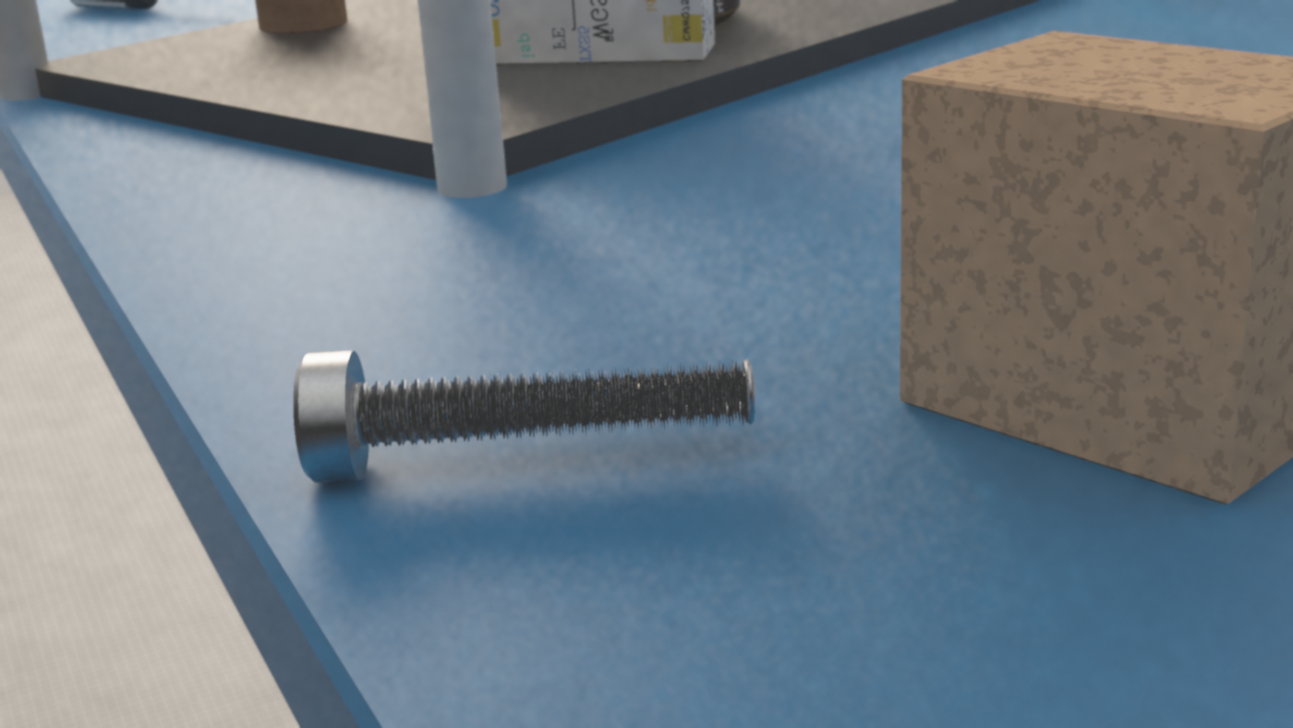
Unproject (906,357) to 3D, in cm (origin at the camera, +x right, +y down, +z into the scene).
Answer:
(4.8, -0.1, 29.3)

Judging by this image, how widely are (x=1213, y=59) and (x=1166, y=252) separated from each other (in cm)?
4.6

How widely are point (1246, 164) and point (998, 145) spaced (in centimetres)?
4.3

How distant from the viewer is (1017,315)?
0.27 metres

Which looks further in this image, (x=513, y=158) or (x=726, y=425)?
(x=513, y=158)

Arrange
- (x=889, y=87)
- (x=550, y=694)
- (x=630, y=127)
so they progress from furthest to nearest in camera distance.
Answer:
(x=889, y=87) → (x=630, y=127) → (x=550, y=694)

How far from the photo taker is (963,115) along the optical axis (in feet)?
0.88

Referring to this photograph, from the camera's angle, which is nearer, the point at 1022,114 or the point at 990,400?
the point at 1022,114

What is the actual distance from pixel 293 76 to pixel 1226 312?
1.297 feet

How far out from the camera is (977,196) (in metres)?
0.27

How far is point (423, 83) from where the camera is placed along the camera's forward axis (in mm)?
538

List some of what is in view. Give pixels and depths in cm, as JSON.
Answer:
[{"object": "box", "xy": [1105, 254], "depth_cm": 25.6}]

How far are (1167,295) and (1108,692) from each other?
0.07m

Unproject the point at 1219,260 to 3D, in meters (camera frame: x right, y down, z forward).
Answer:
(0.087, -0.016, 0.241)

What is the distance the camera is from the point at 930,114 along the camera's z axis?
0.27m

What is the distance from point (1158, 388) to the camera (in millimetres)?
256

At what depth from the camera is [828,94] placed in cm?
53.8

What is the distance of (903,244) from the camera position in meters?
0.28
